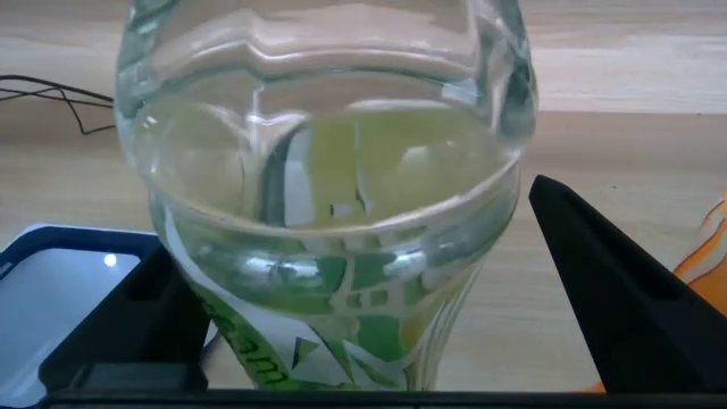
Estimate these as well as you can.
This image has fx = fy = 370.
Q: What depth does the camera see pixel [56, 142] at, in millimetres? No need to be exact.
A: 430 mm.
Q: Find the distance between pixel [623, 149] and the camera. [millimetres] No need to be exact.
A: 366 mm.
Q: Give me the range from the camera to pixel [653, 98]. [millimetres] No need to be exact.
A: 413 mm.
Q: Not the pixel distance, the real one: how far is pixel [623, 149] from pixel [500, 248], in millimetres? No need to be exact.
A: 206 mm.
Q: How much distance separates the camera from pixel [677, 189], in millimetres? No need to be exact.
A: 314 mm.
